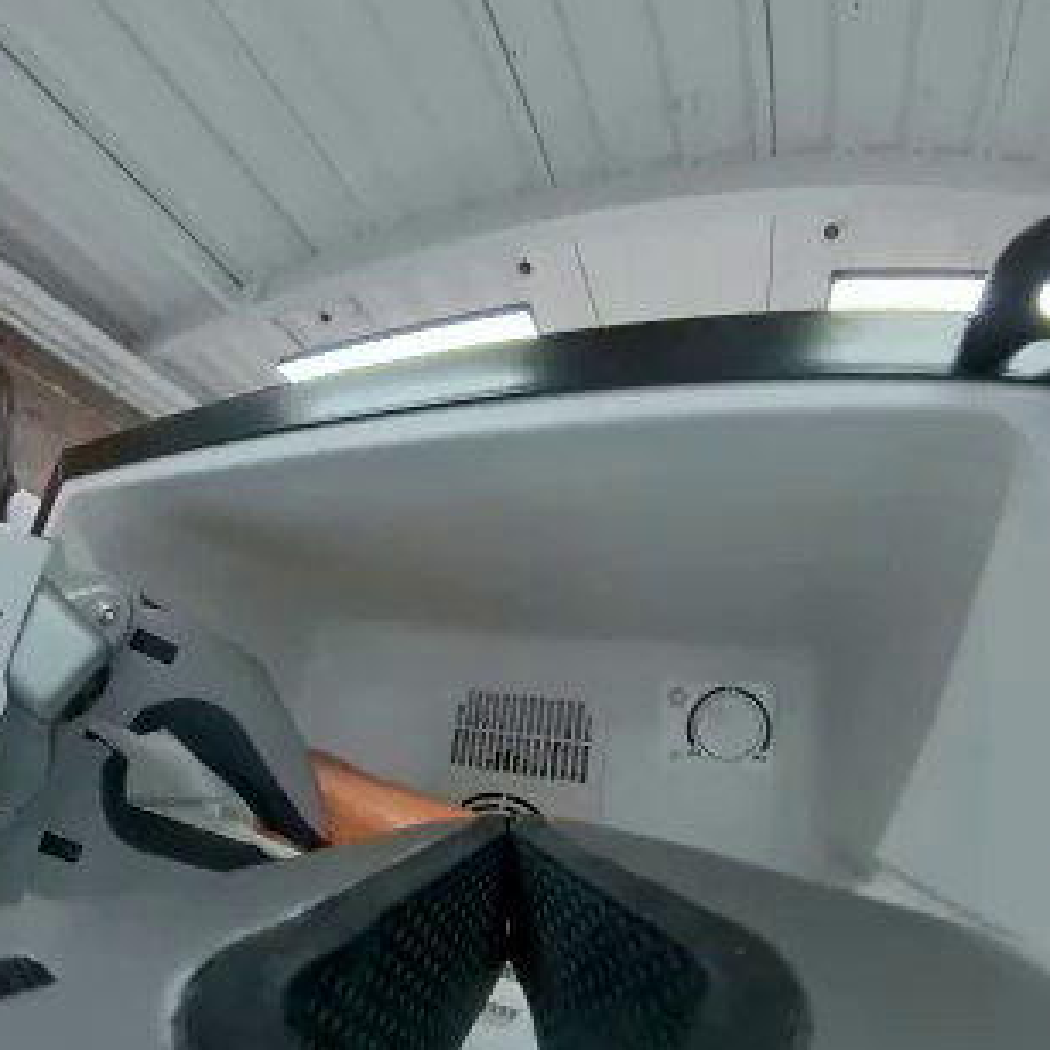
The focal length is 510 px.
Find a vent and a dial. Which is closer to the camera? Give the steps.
Vent: pixel (521, 733), depth ≈ 30.9 cm
Dial: pixel (726, 719), depth ≈ 26.8 cm
Depths: 26.8 < 30.9
Answer: dial
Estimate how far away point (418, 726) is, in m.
0.331
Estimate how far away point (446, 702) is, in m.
0.330
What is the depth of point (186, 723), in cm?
15.2
